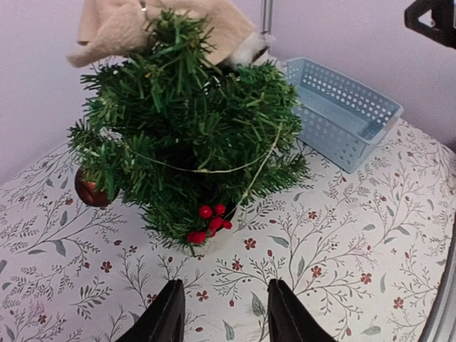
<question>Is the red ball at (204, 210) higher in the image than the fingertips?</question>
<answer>yes</answer>
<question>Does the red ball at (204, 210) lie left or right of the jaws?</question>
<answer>left</answer>
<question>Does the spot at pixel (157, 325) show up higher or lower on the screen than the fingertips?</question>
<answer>lower</answer>
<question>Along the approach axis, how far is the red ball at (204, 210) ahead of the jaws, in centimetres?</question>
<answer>6.5</answer>
